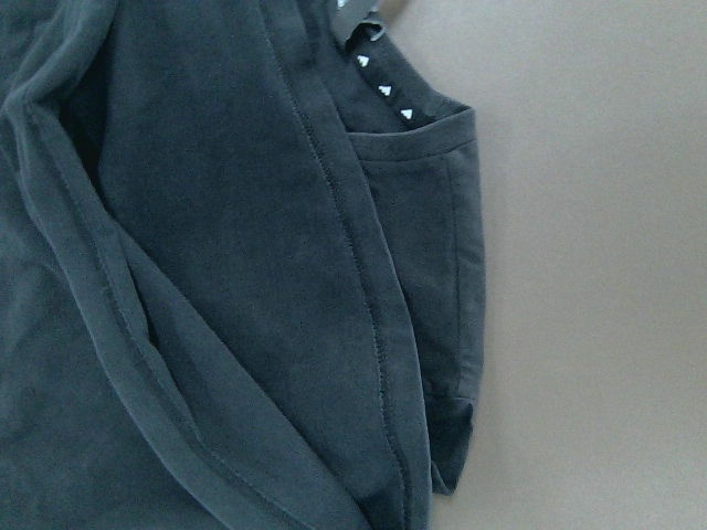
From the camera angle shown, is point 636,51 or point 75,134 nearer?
point 636,51

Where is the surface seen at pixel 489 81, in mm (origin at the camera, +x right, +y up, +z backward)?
(71, 96, -270)

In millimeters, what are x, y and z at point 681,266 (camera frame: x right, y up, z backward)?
(157, -2, -246)

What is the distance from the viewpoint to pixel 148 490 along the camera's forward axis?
29.2cm

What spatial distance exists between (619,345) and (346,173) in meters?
0.16

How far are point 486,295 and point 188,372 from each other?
0.542ft

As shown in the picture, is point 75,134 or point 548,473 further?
point 75,134

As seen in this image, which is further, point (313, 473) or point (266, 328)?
point (266, 328)

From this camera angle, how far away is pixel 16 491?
1.016ft

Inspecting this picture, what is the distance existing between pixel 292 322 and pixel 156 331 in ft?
0.25

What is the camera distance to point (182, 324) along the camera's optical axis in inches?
11.20

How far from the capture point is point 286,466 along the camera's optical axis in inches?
10.29

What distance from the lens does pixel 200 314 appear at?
0.29 meters

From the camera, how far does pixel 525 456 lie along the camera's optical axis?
10.24 inches

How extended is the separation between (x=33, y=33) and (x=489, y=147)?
11.51 inches

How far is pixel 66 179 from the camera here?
289 mm

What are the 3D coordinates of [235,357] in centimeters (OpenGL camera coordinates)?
(-6.6, -5.2, -28.3)

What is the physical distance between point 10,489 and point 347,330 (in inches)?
9.24

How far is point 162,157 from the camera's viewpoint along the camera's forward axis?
0.993ft

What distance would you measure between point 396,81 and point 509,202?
3.52 inches

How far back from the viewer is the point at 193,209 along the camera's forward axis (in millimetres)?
297
